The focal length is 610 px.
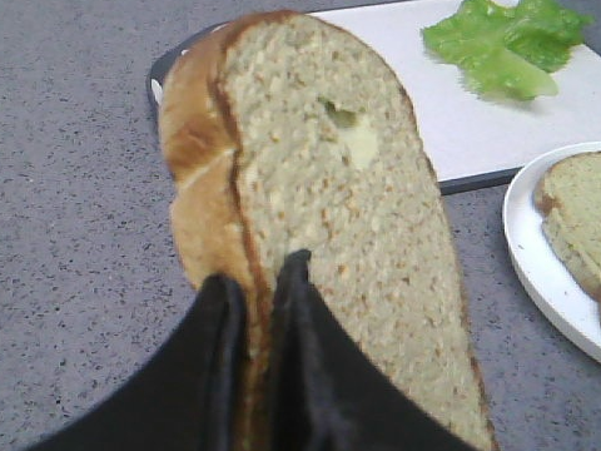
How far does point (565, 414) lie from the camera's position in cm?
28.8

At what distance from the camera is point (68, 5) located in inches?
21.34

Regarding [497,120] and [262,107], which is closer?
[262,107]

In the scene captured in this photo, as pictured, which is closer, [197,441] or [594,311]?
[197,441]

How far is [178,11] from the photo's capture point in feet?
1.782

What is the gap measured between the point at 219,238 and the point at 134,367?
20.0 centimetres

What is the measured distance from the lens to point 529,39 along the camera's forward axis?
0.487m

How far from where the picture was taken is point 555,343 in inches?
12.32

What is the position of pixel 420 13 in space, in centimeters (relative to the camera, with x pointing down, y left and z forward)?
(-19.1, -10.7, 54.9)

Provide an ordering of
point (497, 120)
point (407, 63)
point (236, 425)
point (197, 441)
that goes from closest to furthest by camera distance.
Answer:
point (197, 441), point (236, 425), point (497, 120), point (407, 63)

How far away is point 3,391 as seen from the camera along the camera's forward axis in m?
0.278

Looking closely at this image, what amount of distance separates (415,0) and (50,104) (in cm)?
34.0

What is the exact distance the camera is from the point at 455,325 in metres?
0.183

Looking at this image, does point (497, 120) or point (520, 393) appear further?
point (497, 120)

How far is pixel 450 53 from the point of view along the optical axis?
488 millimetres

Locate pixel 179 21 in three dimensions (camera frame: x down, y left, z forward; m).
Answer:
(-0.180, 0.107, 0.530)

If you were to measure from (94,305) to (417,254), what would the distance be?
0.200m

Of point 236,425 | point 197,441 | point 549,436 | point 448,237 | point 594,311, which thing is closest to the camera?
point 197,441

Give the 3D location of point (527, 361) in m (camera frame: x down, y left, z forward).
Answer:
(0.064, -0.107, 0.306)

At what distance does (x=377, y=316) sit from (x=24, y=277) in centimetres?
23.9

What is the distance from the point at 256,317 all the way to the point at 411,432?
4.7 centimetres

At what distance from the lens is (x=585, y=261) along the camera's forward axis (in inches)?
12.68
